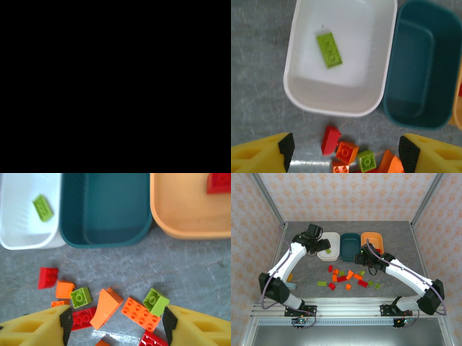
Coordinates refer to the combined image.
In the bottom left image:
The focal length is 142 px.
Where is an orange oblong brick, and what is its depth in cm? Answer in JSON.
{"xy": [140, 314], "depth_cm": 24.2}
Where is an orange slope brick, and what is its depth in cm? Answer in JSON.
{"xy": [106, 308], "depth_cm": 24.1}
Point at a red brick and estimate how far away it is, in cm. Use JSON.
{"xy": [219, 182], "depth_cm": 21.0}
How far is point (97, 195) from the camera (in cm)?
30.3
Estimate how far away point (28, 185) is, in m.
0.357
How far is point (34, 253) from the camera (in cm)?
35.0
